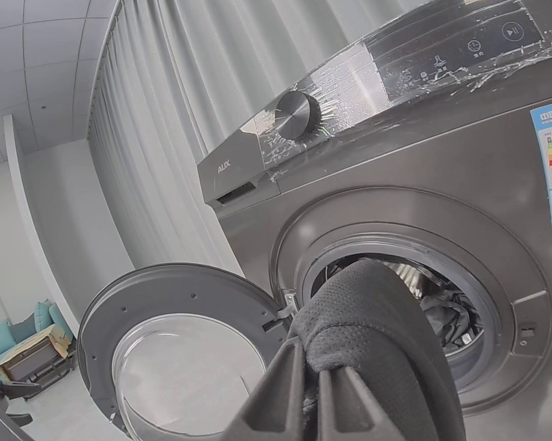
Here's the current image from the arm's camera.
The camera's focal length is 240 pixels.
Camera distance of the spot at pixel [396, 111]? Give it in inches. 7.7
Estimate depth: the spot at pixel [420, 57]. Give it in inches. 6.4
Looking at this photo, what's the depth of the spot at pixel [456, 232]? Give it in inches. 8.2
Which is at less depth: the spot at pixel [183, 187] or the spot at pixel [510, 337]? spot at pixel [510, 337]
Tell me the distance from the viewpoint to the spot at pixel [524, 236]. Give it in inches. 6.1
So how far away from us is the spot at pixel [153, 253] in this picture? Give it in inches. 103.0
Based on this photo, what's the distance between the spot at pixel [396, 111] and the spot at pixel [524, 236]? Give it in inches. 7.1
